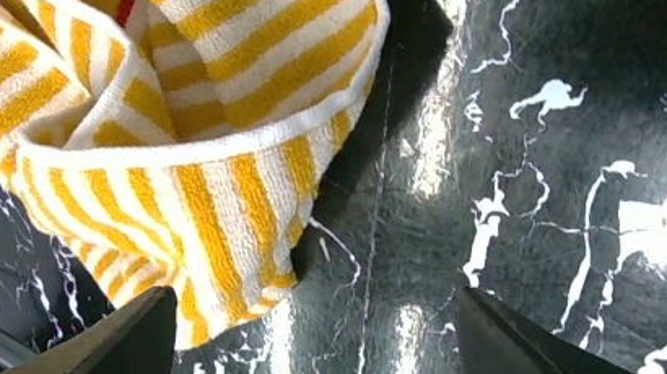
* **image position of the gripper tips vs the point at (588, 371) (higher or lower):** higher
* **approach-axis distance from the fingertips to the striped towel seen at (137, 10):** 4.2 inches
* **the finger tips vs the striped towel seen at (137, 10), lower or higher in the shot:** lower
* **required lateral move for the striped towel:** left
